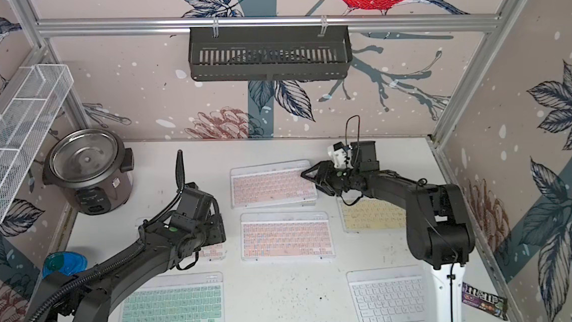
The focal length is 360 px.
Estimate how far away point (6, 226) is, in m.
0.865
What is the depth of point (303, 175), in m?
1.049
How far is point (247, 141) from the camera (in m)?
1.275
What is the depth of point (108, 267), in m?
0.520
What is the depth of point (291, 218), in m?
1.029
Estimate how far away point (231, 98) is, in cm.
115.7
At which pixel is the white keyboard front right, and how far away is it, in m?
(385, 298), 0.883 m
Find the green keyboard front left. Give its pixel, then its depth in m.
(176, 305), 0.879 m
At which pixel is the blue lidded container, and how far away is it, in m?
(68, 262), 0.848 m
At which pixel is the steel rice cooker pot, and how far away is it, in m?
(95, 175), 0.917 m
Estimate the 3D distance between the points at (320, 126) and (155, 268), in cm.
81.5
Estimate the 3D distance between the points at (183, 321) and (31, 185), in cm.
53.5
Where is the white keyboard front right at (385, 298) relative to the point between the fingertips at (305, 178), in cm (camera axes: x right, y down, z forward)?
16.3, 28.8, -19.4
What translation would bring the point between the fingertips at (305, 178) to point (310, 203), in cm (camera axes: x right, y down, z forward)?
1.2, 7.4, -1.4
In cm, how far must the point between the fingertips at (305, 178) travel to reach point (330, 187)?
10.3
